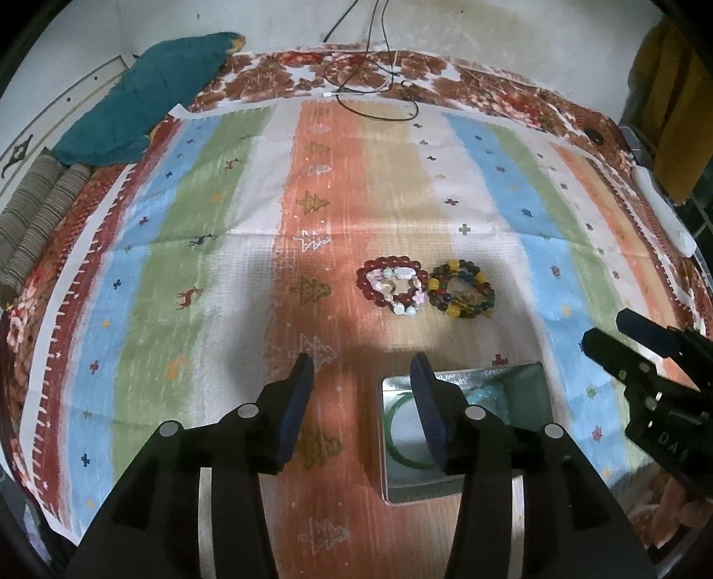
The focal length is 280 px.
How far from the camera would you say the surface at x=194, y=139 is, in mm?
423 mm
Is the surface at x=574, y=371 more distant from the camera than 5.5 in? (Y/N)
Y
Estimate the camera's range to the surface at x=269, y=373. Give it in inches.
8.8 in
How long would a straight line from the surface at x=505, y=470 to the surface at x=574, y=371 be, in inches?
11.7 in
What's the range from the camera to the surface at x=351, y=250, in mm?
304 mm
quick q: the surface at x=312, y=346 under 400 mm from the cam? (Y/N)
Y
